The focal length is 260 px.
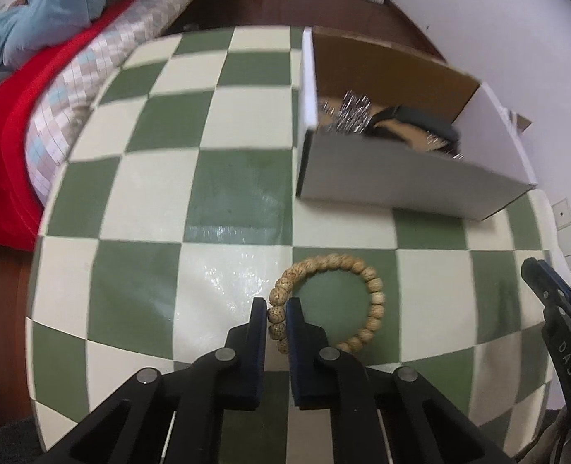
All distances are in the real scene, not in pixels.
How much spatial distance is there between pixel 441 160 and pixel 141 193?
20.9 cm

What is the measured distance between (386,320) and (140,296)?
0.169m

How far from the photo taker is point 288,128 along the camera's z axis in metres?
0.203

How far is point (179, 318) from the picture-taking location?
0.148 m

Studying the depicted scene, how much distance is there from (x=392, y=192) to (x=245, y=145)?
0.119 meters

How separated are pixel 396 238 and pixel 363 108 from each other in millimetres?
125

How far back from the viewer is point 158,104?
210 mm

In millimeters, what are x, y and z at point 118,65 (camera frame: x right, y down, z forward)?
(-232, -240, 243)

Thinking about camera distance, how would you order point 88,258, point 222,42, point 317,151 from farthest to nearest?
point 222,42
point 88,258
point 317,151

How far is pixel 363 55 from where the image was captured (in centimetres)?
16.9

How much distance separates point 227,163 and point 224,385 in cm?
16.2

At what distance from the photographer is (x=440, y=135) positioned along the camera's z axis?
14.7cm

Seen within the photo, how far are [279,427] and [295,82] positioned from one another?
0.293 meters

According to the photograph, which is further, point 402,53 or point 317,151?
point 402,53

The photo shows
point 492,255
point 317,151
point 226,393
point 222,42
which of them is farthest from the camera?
point 222,42

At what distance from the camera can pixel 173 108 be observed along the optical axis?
0.682 feet

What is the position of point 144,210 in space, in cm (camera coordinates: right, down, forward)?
(-10.7, -1.7, 17.1)

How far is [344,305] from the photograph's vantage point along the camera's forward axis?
0.157m

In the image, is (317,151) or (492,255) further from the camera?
(492,255)

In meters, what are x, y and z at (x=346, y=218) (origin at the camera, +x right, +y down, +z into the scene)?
(0.043, -0.009, 0.177)

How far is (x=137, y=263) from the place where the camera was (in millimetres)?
157

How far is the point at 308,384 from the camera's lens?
0.064 m

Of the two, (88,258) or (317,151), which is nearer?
(317,151)
